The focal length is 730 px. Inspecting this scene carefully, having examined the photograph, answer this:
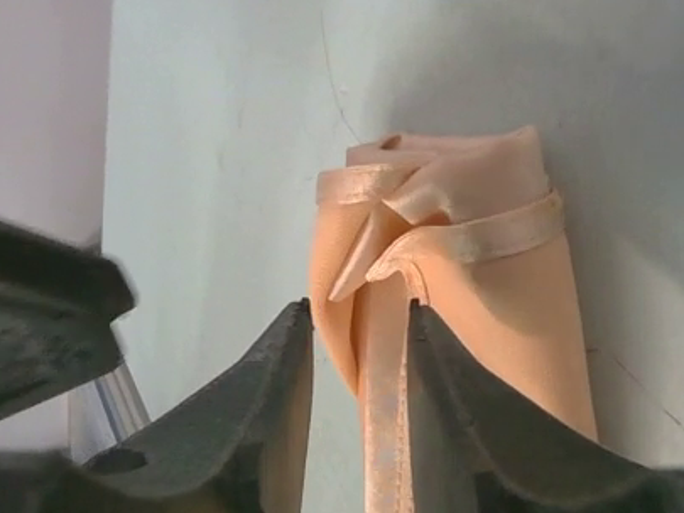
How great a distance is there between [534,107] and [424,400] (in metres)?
0.09

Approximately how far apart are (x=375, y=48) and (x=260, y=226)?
10.9 cm

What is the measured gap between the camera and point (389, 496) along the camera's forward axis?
0.695 ft

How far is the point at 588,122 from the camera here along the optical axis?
6.00 inches

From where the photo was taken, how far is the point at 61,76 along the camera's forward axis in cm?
53.8

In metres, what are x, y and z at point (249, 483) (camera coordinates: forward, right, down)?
(0.070, -0.009, 0.022)

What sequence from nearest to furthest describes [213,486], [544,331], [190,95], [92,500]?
[92,500]
[213,486]
[544,331]
[190,95]

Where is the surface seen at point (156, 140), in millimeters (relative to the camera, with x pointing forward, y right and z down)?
(398, -101, -63)

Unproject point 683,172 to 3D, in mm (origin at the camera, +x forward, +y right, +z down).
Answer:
(135, 65, -16)

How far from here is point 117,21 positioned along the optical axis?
0.43 meters

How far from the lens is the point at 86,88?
553 millimetres

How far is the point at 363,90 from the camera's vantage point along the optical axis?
22.2cm

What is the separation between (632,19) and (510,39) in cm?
3.3

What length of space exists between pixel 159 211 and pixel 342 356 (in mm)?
236

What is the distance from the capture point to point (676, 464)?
0.483 feet

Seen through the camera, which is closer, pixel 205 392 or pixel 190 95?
pixel 205 392

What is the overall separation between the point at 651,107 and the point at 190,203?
0.27m

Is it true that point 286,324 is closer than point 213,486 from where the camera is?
No

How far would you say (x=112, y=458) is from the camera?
7.5cm

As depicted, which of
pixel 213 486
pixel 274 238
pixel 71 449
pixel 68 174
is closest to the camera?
pixel 213 486

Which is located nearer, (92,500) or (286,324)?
(92,500)

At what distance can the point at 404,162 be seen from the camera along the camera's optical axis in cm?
17.5

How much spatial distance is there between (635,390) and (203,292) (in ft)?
0.83
